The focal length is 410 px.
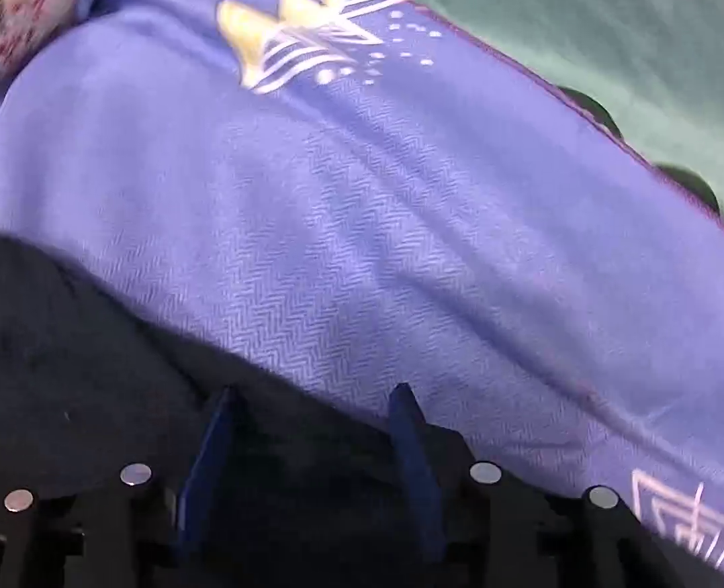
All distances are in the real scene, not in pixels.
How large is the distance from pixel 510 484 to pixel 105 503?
0.274 feet

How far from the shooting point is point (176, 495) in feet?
0.227

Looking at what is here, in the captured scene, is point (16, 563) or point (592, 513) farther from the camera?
point (592, 513)

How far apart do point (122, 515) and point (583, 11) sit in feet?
1.040

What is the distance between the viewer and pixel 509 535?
6.3cm

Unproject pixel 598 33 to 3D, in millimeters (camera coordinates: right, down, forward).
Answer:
(158, -163, 192)

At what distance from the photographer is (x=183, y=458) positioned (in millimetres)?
81

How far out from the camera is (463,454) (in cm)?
9.0

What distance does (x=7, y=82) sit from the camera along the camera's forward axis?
0.198 m

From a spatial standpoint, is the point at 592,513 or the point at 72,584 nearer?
the point at 72,584

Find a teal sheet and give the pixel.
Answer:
[654, 2]

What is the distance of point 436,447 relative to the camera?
92 millimetres

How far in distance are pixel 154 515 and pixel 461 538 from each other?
59 millimetres

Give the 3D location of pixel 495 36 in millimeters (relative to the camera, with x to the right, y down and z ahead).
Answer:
(102, -183, 244)

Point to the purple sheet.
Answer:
(318, 203)

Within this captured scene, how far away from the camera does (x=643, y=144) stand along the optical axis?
225mm

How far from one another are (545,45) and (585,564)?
0.948 feet

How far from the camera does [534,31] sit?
22.2cm
